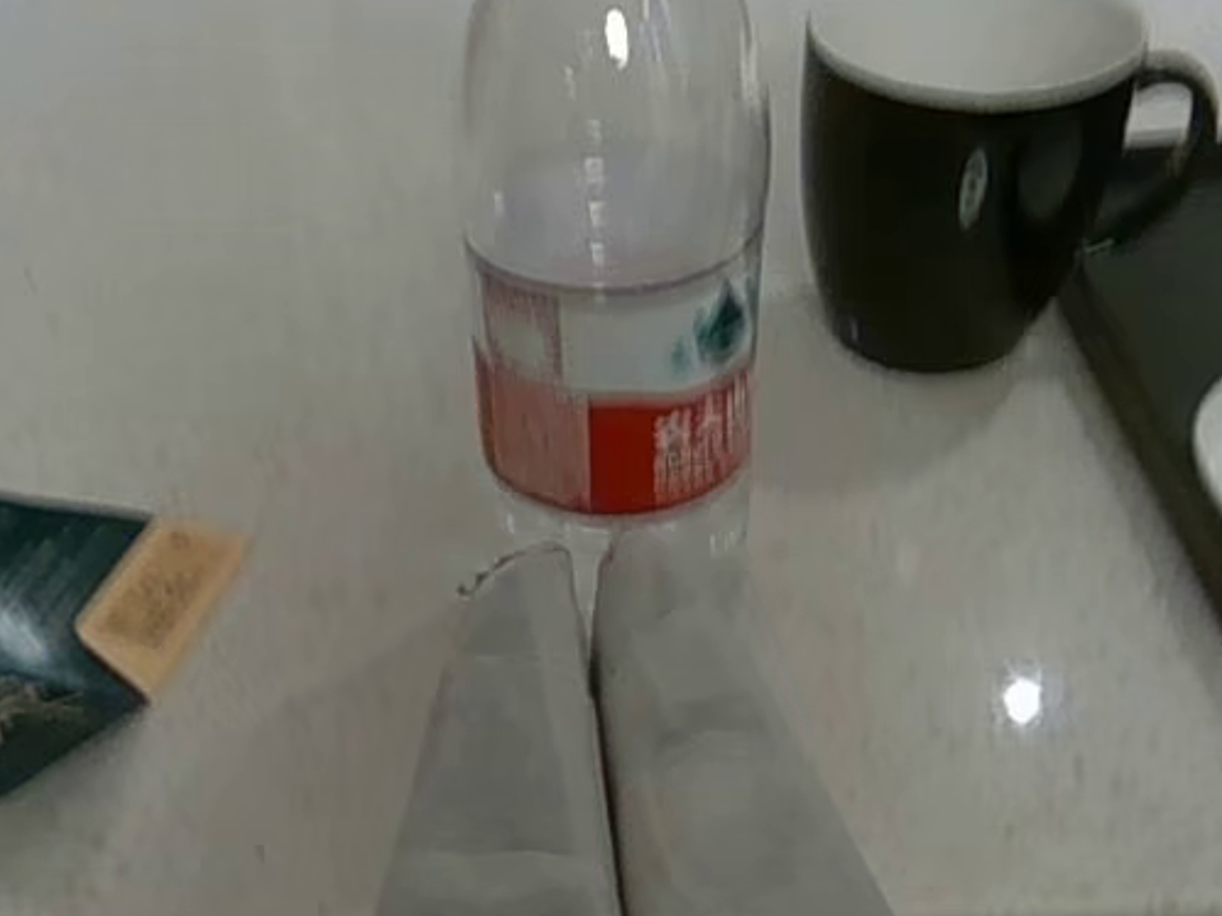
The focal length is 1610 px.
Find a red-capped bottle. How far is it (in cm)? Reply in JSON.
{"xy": [613, 206], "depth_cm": 30.6}
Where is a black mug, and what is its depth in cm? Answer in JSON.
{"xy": [963, 155], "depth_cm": 42.3}
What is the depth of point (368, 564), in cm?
44.6
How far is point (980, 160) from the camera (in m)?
0.423
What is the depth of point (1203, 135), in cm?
45.9
